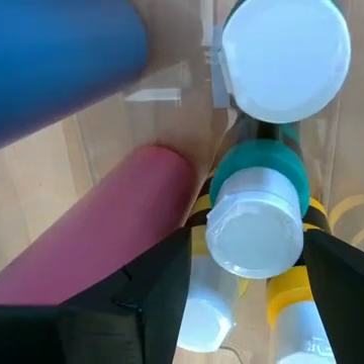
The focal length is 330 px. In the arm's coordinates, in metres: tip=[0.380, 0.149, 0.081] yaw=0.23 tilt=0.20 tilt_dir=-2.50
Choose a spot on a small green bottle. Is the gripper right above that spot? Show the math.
Small green bottle: at (256, 172)
Where the gripper would land: (247, 242)
Gap right in the image ≈ 0.001 m
Gap up in the image ≈ 0.027 m
Image right, in the arm's axes = (cos(yaw), sin(yaw)) = (cos(0.23), sin(0.23)) = (0.974, 0.228)
Image up, in the arm's axes = (-sin(yaw), cos(yaw)) = (-0.228, 0.974)
Move = gap right · image right + gap up · image up = 0.001 · (0.974, 0.228) + 0.027 · (-0.228, 0.974) = (-0.005, 0.027) m
Target = tip + move = (0.380, 0.149) + (-0.005, 0.027) = (0.375, 0.176) m
Length of the move = √((-0.005)² + 0.027²) = 0.027 m
Lined up (within 0.02 m)? 0.027 ≥ 0.02, so no
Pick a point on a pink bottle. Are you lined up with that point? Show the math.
Pink bottle: at (93, 254)
Where the gripper would land: (247, 242)
Gap right in the image ≈ -0.049 m
Gap up in the image ≈ -0.001 m
Image right, in the arm's axes = (cos(yaw), sin(yaw)) = (cos(0.23), sin(0.23)) = (0.974, 0.228)
Image up, in the arm's axes = (-sin(yaw), cos(yaw)) = (-0.228, 0.974)
Move = gap right · image right + gap up · image up = -0.049 · (0.974, 0.228) + (-0.001) · (-0.228, 0.974) = (-0.047, -0.012) m
Target = tip + move = (0.380, 0.149) + (-0.047, -0.012) = (0.333, 0.137) m
Length of the move = √((-0.047)² + (-0.012)²) = 0.049 m
Lined up (within 0.02 m)? 0.049 ≥ 0.02, so no
